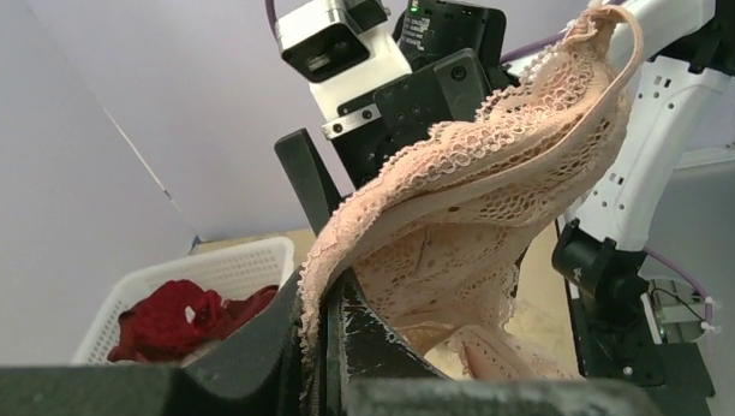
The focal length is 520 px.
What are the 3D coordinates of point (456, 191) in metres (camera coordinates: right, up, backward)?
(0.021, 0.004, -0.123)

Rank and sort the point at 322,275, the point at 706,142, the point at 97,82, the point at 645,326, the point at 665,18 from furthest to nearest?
the point at 97,82, the point at 706,142, the point at 645,326, the point at 665,18, the point at 322,275

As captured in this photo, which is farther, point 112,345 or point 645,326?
point 112,345

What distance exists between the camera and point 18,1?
79.6 centimetres

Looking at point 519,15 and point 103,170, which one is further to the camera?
point 103,170

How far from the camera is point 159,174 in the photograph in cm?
102.5

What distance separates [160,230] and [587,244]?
798mm

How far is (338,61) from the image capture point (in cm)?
28.9

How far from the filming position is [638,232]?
539 mm

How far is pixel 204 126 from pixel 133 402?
0.948 meters

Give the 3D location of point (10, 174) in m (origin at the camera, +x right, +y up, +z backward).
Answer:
(-0.533, 0.049, -0.746)

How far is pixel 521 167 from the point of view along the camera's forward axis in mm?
124

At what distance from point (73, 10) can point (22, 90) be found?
0.503 ft

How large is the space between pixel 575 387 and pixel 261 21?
81.2cm

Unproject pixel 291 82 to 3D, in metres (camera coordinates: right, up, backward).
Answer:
(-0.125, 0.206, -0.834)

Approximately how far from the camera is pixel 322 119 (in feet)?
2.862

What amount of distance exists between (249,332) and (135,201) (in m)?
0.974

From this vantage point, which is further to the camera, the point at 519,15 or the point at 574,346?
the point at 519,15

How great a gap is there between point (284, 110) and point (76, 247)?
41.2cm

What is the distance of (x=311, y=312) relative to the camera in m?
0.108

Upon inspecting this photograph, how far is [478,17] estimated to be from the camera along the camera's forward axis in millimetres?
342

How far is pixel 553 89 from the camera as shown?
0.130 meters

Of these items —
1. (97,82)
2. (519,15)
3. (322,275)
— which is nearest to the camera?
(322,275)
